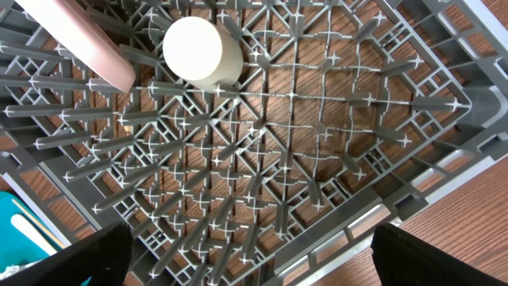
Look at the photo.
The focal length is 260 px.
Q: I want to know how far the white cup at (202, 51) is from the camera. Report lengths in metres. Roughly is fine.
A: 0.24
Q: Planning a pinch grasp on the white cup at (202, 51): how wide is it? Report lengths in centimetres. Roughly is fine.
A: 6
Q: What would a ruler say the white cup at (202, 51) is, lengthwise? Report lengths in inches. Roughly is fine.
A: 4
